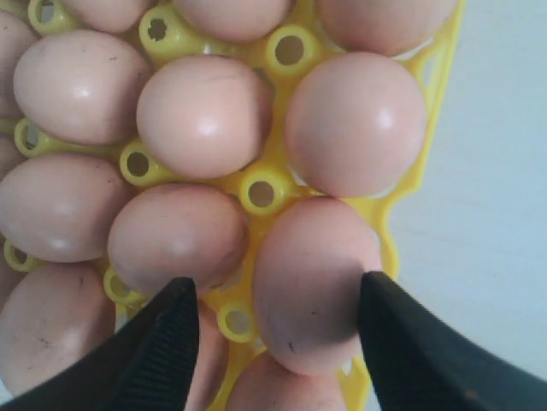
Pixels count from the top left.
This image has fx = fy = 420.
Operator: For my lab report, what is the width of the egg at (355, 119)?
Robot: I'd estimate 40 mm.
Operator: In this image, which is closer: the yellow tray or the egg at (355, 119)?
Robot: It's the egg.
